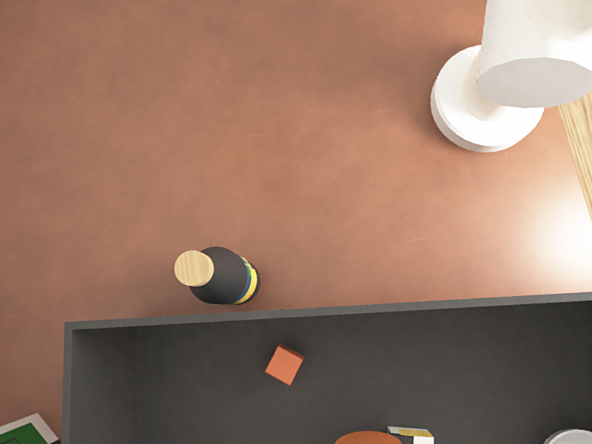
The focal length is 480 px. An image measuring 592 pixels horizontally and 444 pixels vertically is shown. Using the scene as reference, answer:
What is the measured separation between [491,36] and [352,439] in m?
0.445

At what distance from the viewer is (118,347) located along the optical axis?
0.567 m

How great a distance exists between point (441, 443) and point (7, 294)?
59.7 cm

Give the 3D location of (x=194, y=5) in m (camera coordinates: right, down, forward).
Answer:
(-0.151, -0.320, 0.711)

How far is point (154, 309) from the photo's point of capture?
635 millimetres

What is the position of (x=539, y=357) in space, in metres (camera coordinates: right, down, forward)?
(0.302, 0.169, 0.597)

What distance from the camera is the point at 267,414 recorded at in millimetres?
602

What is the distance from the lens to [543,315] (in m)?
0.606

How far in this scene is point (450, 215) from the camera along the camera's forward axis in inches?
25.07

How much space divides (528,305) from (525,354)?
0.062 m

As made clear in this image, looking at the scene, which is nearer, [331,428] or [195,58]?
[331,428]

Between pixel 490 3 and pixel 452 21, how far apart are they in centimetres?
20.5

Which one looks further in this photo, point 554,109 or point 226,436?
point 554,109

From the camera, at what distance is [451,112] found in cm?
62.5

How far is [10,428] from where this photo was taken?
55.9cm

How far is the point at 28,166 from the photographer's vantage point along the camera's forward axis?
680 millimetres

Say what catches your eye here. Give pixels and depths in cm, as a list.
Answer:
- bottle [218,276]: 44.7 cm
- cube [284,364]: 57.8 cm

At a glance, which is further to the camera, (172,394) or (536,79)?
(172,394)
